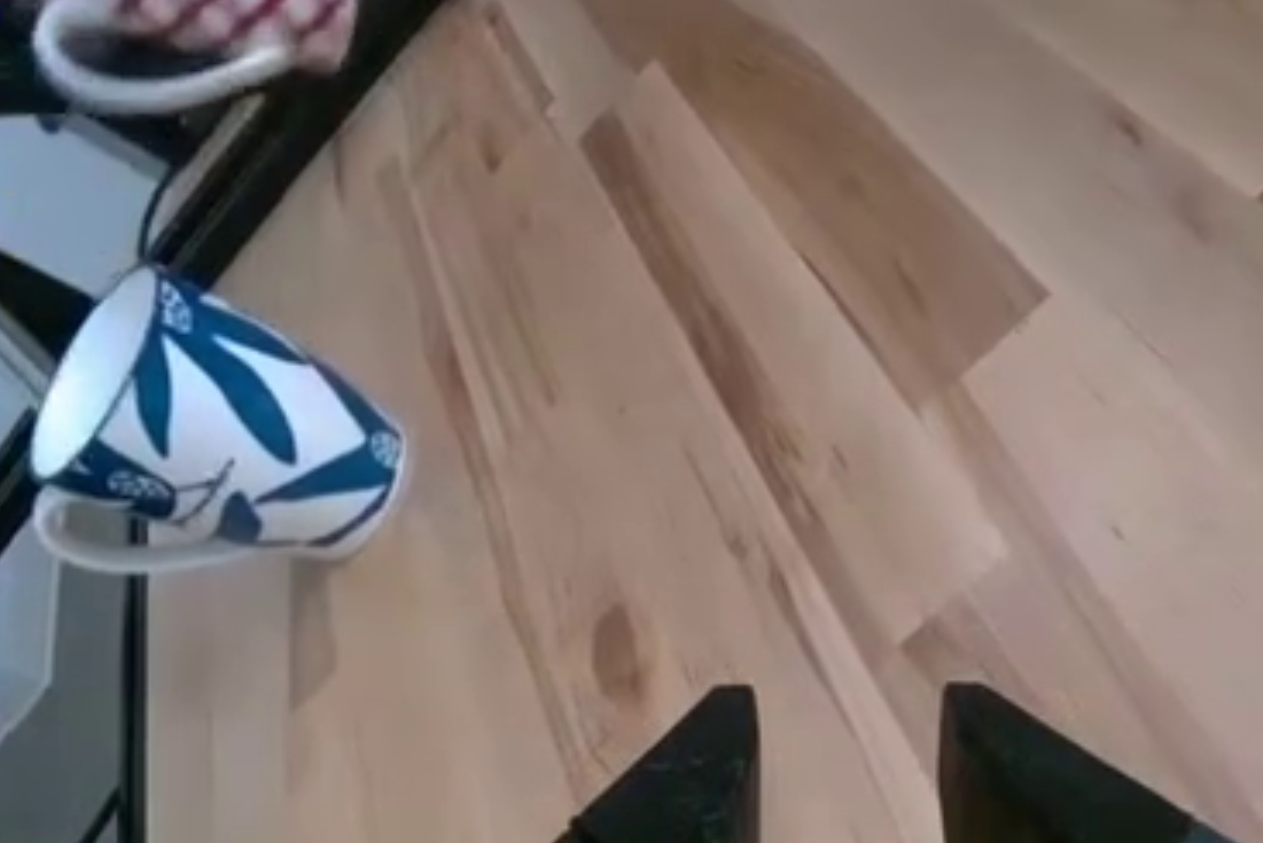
Not the length, the width: how wide is the blue-leaf mug at <211, 435>?
A. 5.6 centimetres
B. 11.8 centimetres
C. 25.0 centimetres
D. 52.5 centimetres
B. 11.8 centimetres
